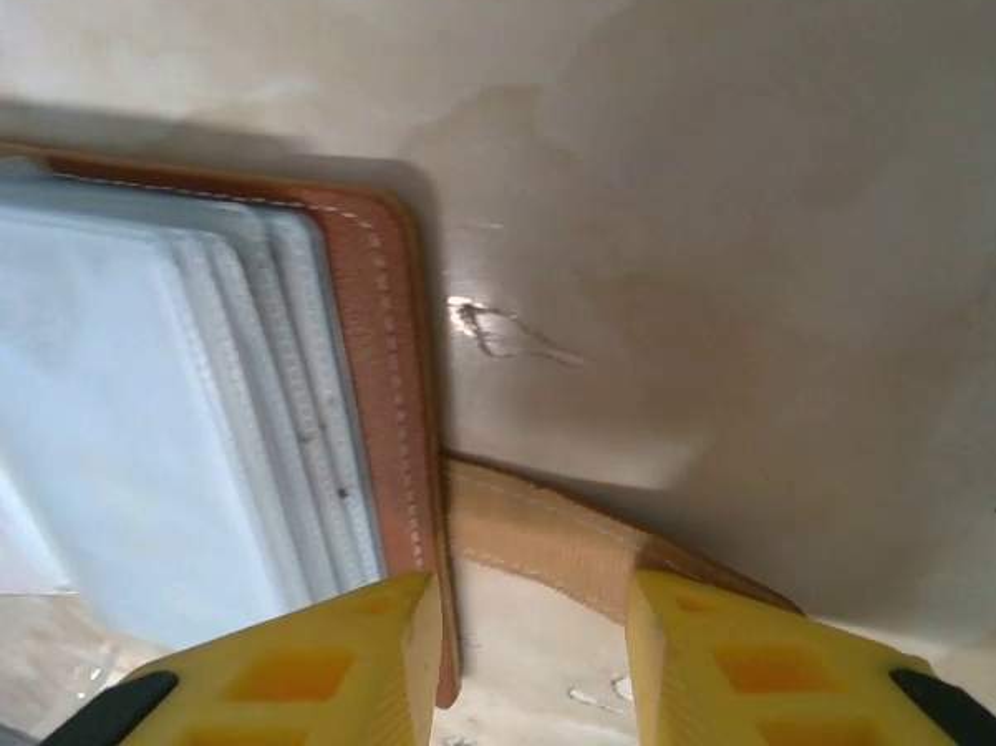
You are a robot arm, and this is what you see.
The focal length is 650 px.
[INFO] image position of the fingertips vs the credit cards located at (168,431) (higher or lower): lower
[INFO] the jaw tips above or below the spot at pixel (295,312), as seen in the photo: below
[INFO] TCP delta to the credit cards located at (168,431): left 2.1 inches, up 0.8 inches, forward 0.5 inches
